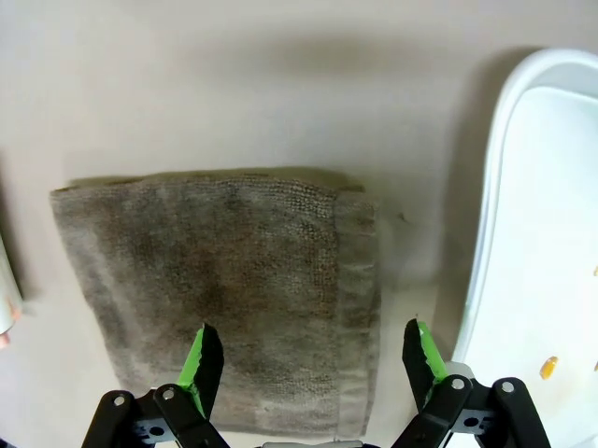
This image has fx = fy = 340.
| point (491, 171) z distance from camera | 11.2 centimetres |
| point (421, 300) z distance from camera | 16.4 centimetres |
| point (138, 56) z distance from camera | 13.1 centimetres |
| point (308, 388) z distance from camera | 17.3 centimetres |
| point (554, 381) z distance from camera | 18.1 centimetres |
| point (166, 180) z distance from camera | 14.0 centimetres |
